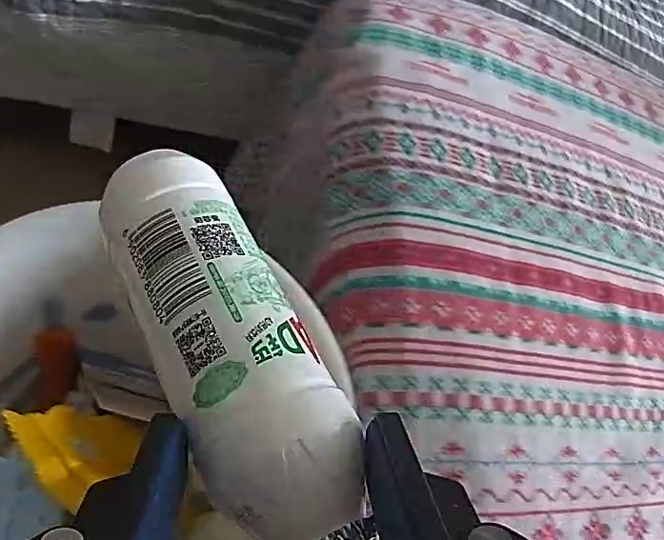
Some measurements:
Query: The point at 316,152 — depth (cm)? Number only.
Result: 33.1
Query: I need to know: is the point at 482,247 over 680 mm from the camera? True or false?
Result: False
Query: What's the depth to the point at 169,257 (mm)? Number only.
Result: 118
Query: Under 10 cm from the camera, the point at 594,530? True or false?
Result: False
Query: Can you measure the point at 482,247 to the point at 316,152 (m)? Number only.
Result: 0.113
